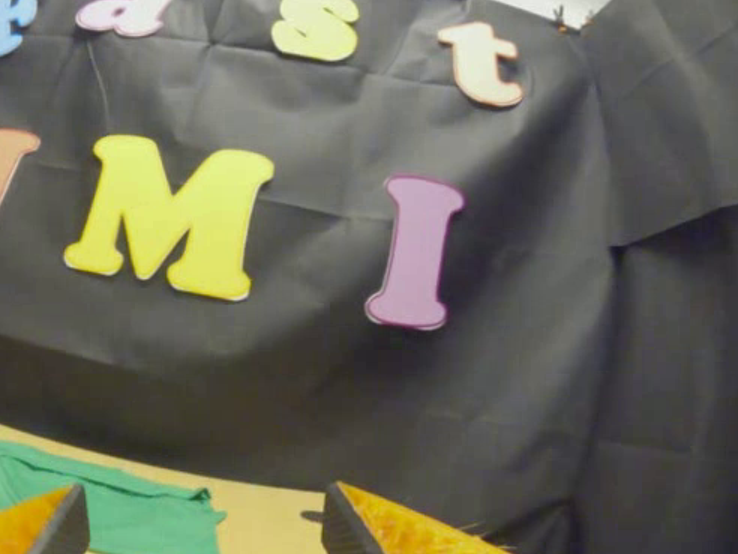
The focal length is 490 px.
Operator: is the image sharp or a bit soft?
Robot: A bit soft
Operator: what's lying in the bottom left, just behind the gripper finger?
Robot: Green fabric
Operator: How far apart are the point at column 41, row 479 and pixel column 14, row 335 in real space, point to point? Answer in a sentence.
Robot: I'd say 34.9 cm.
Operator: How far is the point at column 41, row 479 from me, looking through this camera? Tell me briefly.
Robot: 47.6 cm from the camera.
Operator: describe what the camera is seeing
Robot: Colorful cutout letters are stuck on a wrinkled black sheet behind a tan surface with a piece of green fabric on it, and two orange and black gripper fingers show at the bottom.
